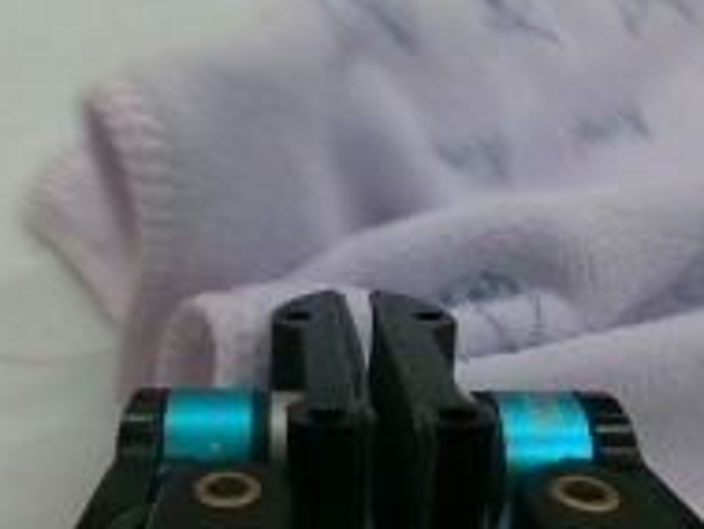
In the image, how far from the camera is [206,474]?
70 millimetres

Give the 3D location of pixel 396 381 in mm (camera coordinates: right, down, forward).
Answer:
(4, 12, 84)

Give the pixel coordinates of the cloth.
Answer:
(679,195)

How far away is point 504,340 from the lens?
0.119 m

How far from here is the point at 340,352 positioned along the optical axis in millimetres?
89

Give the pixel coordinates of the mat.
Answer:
[571,173]

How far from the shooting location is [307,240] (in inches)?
5.10

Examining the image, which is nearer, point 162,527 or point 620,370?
point 162,527

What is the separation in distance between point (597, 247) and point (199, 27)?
12.0cm

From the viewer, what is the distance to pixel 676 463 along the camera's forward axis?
114 mm

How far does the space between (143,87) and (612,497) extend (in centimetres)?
8.6

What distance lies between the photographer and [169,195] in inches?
4.58

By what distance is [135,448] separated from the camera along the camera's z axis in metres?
0.078

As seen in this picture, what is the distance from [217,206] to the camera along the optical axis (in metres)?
0.120

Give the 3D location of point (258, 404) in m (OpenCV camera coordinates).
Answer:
(-0.010, 0.014, 0.081)

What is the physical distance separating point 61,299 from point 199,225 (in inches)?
1.69

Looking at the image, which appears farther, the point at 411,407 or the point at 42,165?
the point at 42,165

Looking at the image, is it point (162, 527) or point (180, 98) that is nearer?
point (162, 527)

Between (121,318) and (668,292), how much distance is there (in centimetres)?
9.3
